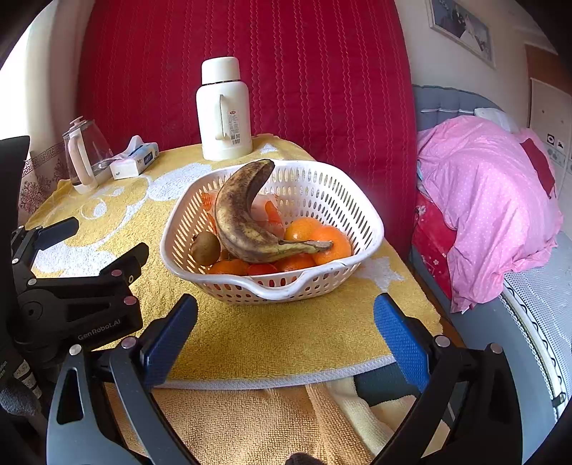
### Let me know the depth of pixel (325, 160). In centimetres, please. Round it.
90 centimetres

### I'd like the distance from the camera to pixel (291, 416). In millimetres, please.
98 millimetres

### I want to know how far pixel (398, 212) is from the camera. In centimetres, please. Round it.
103 centimetres

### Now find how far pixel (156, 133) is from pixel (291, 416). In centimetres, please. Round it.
102 centimetres

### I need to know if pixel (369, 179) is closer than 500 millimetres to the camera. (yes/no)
no

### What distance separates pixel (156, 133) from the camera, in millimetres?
764 millimetres

